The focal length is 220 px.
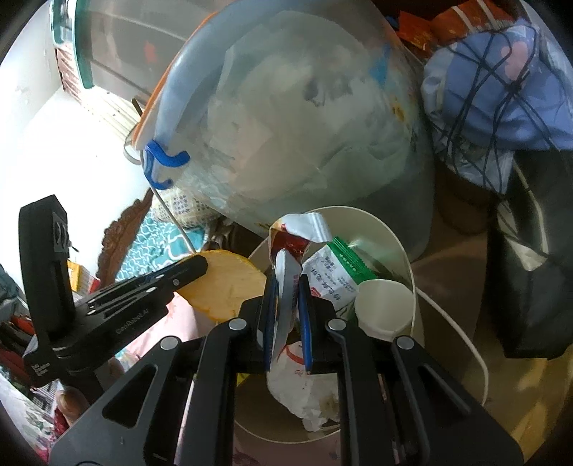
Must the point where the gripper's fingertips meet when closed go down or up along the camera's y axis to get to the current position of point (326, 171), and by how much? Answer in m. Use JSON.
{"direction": "up", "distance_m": 0.092}

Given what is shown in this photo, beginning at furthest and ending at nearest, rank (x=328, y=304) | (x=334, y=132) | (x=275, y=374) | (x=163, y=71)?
1. (x=163, y=71)
2. (x=334, y=132)
3. (x=275, y=374)
4. (x=328, y=304)

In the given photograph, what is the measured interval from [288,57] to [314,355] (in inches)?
6.88

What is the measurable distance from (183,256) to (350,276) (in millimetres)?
587

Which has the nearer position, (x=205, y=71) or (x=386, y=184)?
(x=205, y=71)

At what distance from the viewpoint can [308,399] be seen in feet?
0.359

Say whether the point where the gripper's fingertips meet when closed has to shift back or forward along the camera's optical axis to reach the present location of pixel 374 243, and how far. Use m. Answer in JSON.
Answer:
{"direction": "forward", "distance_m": 0.052}

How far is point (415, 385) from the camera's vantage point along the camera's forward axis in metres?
0.044

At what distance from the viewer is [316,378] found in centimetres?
11.8

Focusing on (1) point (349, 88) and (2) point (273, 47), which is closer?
(2) point (273, 47)

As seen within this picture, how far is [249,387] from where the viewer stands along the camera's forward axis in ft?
0.501

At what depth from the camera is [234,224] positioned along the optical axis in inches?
23.06

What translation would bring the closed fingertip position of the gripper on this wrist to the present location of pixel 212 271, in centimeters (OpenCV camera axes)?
(-6.7, 0.1, 5.9)

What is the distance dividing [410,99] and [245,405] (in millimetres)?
426

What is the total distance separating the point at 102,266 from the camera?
1.715 metres

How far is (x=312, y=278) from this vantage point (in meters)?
0.204

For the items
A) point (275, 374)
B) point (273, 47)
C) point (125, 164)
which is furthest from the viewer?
point (125, 164)

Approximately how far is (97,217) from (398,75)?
2658mm

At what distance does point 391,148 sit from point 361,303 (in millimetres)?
165

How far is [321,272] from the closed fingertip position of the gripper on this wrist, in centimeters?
8.4

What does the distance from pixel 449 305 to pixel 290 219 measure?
271 millimetres

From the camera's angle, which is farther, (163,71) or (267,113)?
(163,71)

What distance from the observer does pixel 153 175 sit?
0.935 feet

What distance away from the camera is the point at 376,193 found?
222 millimetres

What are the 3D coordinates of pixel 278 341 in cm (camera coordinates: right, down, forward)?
(-0.4, 6.3, 11.2)

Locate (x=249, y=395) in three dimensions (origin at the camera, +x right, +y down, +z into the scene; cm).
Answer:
(-3.1, 14.3, 14.9)

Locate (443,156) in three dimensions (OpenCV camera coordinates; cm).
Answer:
(28.8, -13.4, 31.3)
